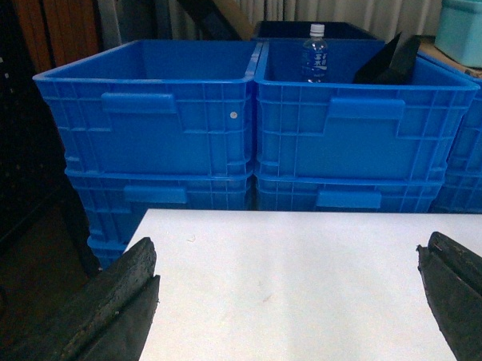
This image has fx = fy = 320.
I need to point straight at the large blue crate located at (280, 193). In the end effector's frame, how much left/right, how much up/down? 2.2 centimeters to the right and 22.8 centimeters down
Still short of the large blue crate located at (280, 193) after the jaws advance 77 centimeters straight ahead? no
